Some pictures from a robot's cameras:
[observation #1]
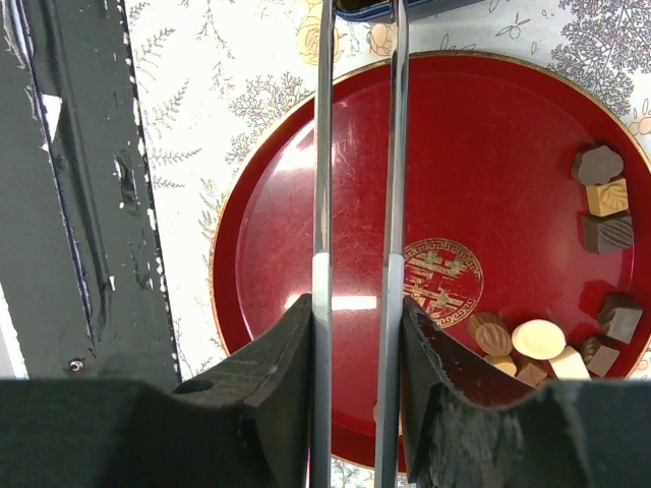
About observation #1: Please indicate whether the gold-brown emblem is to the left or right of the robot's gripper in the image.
right
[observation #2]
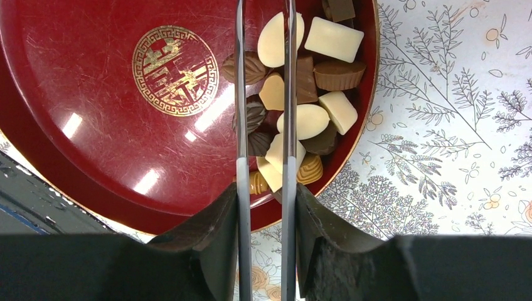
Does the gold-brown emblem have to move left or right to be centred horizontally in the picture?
right
